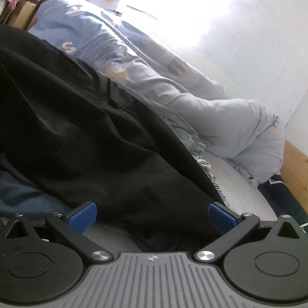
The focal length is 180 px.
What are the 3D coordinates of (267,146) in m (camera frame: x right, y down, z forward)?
(0.600, -0.047, 0.803)

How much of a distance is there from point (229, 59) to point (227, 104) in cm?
68.2

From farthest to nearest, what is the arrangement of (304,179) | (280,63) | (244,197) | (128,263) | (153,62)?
(280,63) > (304,179) > (153,62) > (244,197) > (128,263)

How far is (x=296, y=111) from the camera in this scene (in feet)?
4.009

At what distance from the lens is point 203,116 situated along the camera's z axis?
2.059ft

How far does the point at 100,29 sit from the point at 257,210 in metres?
0.907

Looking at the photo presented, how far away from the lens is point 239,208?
465 millimetres

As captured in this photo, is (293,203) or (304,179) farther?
(304,179)

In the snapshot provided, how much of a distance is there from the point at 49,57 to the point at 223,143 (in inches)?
28.72

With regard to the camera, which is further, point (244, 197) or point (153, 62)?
point (153, 62)

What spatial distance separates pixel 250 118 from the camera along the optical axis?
0.744 m

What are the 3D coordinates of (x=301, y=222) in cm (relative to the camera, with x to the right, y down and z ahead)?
(72.8, 32.5, 59.4)

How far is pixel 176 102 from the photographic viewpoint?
1.944 feet

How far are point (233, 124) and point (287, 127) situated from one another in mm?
1039

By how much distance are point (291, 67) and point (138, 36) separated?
1.321 m

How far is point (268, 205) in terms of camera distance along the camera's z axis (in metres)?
0.756

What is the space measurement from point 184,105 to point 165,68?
26.5 centimetres

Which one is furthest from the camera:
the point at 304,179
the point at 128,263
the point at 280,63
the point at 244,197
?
the point at 280,63

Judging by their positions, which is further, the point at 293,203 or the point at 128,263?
the point at 293,203

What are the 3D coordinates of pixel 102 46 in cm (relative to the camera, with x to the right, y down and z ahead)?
(-18.3, -38.5, 53.0)

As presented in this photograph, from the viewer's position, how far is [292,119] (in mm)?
1234

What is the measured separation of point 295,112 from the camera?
4.042ft

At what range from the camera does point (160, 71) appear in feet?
2.398
